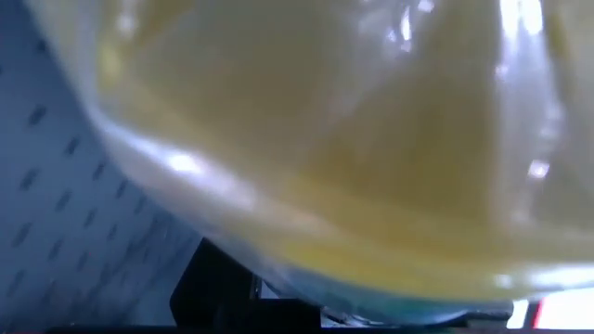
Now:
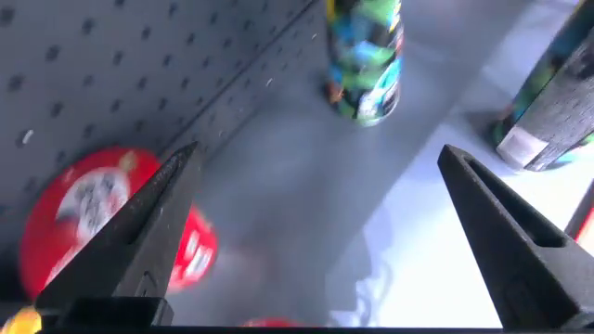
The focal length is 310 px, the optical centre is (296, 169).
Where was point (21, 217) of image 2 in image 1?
out of view
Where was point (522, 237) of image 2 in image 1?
on the gripper
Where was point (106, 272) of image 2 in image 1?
on the gripper
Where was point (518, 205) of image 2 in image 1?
on the gripper
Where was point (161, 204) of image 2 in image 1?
on the gripper
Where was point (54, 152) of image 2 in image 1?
out of view
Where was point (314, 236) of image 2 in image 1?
out of view
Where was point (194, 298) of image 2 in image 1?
out of view
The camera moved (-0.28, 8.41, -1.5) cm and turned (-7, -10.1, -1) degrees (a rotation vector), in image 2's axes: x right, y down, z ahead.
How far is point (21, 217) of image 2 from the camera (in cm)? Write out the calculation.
In image 1: out of view, so can't triangulate
Depth by eye ~ 21.5 cm
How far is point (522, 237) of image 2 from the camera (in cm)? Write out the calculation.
In image 1: it moves with the camera, so can't triangulate
Depth by eye ~ 7.8 cm
